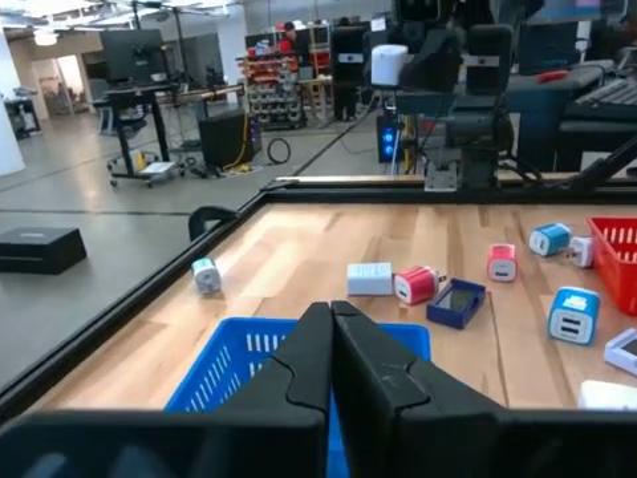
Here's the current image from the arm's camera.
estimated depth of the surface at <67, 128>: 524.9 cm
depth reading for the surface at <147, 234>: 298.7 cm
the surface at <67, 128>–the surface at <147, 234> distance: 331.1 cm
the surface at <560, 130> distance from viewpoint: 93.7 cm
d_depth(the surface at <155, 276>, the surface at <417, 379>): 44.6 cm
